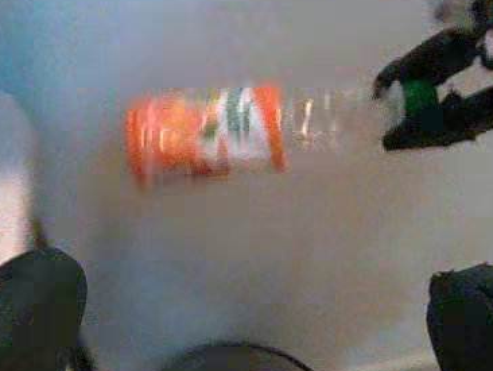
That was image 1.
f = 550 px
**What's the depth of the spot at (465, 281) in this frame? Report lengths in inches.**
3.6 inches

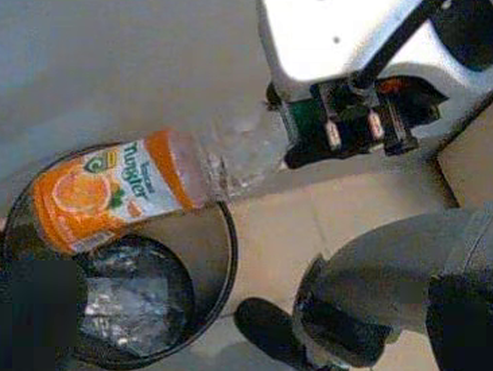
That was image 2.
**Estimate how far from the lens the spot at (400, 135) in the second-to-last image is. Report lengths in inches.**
12.5 inches

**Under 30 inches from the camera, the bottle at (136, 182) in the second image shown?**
Yep

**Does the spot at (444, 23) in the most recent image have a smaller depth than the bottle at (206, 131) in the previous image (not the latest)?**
Yep

